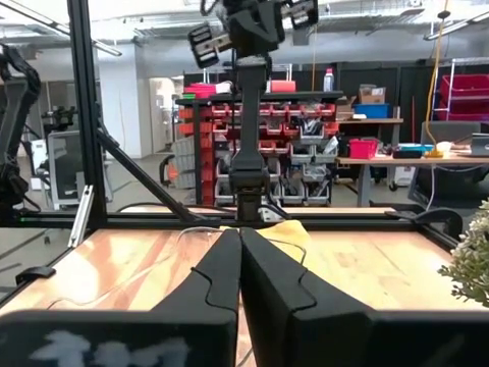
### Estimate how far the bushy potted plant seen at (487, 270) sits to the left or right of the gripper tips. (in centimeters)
right 22.1 centimeters

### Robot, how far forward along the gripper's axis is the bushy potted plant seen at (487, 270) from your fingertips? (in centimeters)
13.1 centimeters

